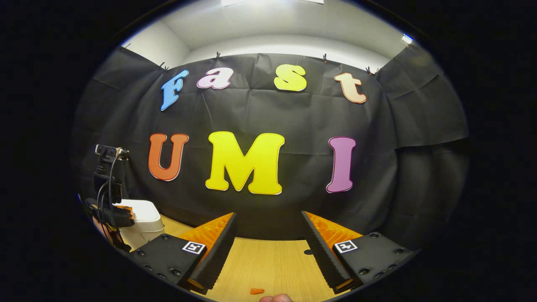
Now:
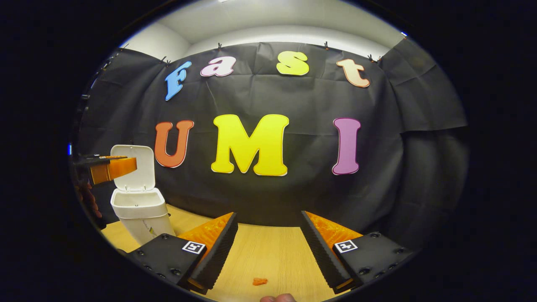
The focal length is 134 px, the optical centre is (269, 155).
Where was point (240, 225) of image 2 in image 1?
[235, 238]
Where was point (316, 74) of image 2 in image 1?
[314, 90]
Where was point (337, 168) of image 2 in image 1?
[331, 187]
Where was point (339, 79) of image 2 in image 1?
[336, 94]
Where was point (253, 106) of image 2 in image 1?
[249, 123]
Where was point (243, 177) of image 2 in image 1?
[237, 194]
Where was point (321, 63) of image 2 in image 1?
[319, 78]
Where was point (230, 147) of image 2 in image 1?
[224, 164]
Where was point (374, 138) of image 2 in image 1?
[369, 155]
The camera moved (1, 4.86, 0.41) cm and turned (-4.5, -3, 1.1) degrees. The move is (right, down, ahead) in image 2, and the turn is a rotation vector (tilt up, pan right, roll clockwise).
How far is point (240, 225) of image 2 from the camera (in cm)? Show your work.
In image 1: (235, 238)
Lens distortion: too large to triangulate
Estimated depth ≈ 64.2 cm
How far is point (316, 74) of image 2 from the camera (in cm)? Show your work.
In image 1: (314, 90)
Lens distortion: too large to triangulate
Estimated depth ≈ 62.9 cm
